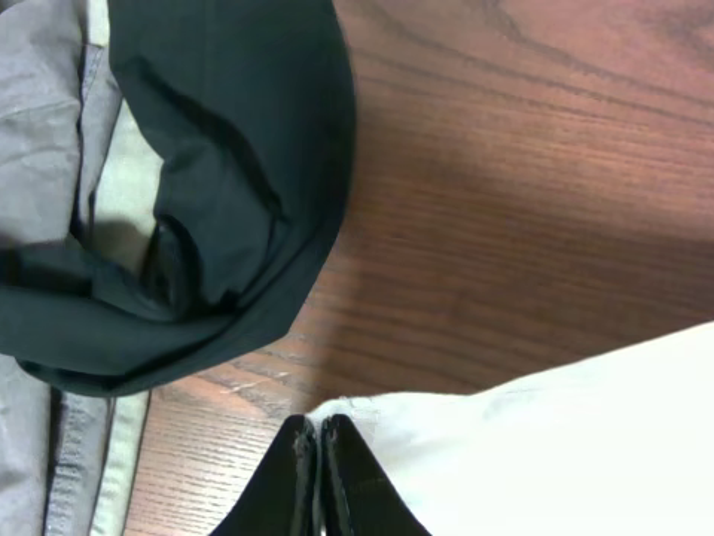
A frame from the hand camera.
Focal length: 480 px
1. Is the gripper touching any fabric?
Yes, its tips are at the edge of the white cloth.
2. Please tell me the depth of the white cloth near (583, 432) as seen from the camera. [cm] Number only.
26.5
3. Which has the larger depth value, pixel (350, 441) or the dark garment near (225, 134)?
dark garment near (225, 134)
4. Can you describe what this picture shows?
A black gripper holds the edge of a white cloth over a brown wood-grain surface, with a dark cloth lying over grey and pale green fabrics on the left.
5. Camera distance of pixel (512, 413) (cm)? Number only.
26.2
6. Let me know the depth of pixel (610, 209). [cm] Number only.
28.0
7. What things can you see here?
I can see a dark cloth, some folded grey and pale fabrics, a white cloth, a wooden surface and a black gripper.
